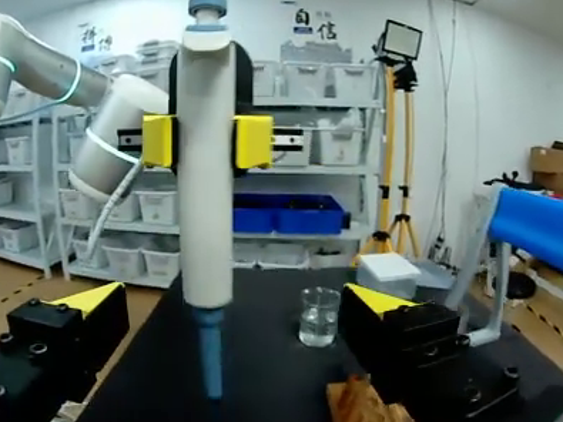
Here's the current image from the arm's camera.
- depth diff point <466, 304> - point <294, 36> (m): -1.62
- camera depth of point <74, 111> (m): 1.74
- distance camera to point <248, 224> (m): 1.84
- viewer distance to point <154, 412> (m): 0.28
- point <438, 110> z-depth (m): 2.31
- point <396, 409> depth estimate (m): 0.22
